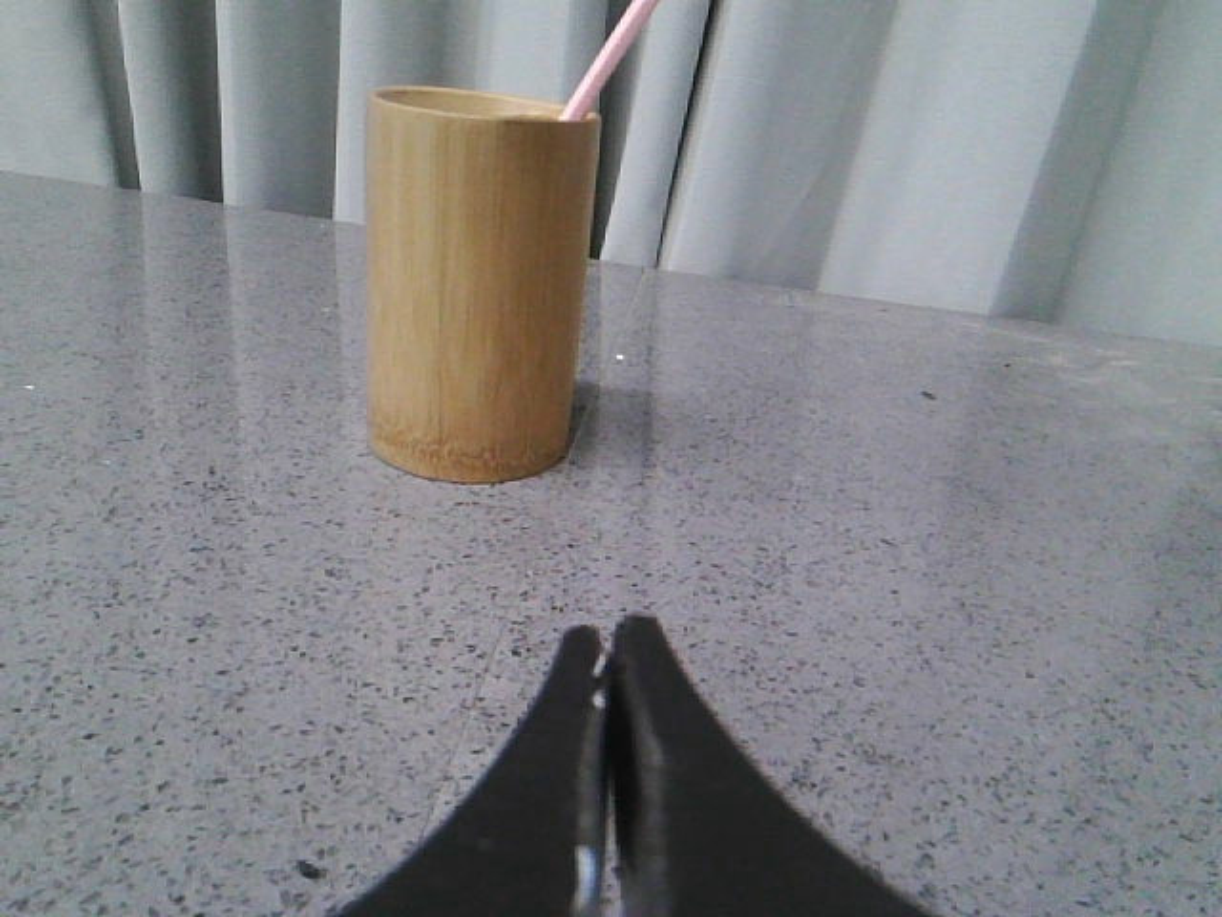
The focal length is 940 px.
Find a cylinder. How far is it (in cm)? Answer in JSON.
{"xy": [478, 285], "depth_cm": 31.0}
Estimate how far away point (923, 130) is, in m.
0.641
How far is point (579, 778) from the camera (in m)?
0.080
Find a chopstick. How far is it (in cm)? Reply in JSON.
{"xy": [611, 58], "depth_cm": 33.7}
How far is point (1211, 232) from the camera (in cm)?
63.3
